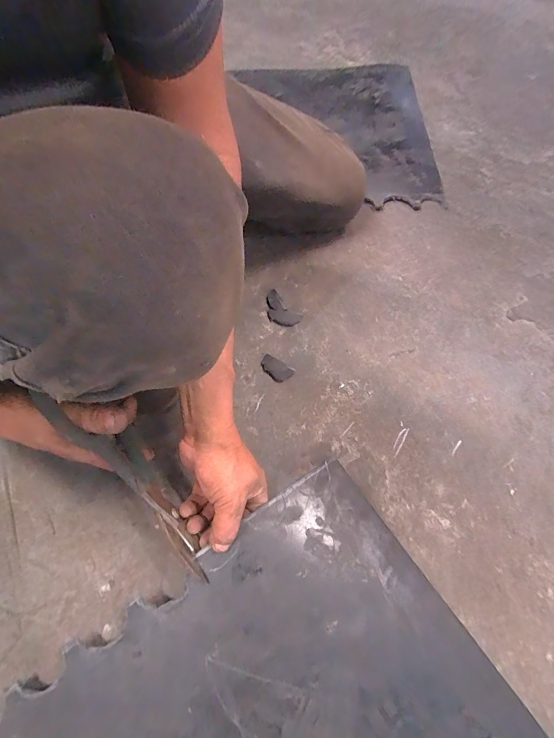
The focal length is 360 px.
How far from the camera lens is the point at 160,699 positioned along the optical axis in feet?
1.06

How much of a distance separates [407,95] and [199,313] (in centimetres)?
94.0

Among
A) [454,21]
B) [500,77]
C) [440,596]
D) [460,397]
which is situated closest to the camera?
[440,596]

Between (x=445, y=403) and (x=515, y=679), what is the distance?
0.29 m

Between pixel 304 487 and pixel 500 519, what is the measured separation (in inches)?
9.12

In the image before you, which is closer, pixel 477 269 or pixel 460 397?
pixel 460 397

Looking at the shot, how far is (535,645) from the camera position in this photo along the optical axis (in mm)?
362

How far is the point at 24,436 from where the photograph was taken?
1.040ft

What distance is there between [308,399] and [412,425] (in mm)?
139

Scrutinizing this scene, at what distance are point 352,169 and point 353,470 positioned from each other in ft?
1.43

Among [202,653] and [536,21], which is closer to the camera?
[202,653]

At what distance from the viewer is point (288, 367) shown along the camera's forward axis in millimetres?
506

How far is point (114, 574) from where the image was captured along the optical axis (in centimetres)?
40.2

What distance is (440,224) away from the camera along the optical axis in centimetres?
62.7

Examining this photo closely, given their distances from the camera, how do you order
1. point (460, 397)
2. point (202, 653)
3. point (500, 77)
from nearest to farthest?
1. point (202, 653)
2. point (460, 397)
3. point (500, 77)

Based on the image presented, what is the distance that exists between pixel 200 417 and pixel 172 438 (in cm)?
14.8

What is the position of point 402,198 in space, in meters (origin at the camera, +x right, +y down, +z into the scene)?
(0.230, -0.312, 0.649)

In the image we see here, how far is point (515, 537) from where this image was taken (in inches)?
15.96

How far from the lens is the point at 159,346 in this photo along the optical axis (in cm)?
15.7

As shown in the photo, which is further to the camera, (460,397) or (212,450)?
(460,397)

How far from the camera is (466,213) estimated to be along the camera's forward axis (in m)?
0.64

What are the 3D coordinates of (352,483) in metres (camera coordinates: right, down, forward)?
(0.092, 0.139, 0.432)

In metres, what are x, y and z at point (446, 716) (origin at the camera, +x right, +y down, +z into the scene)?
(0.156, 0.319, 0.327)
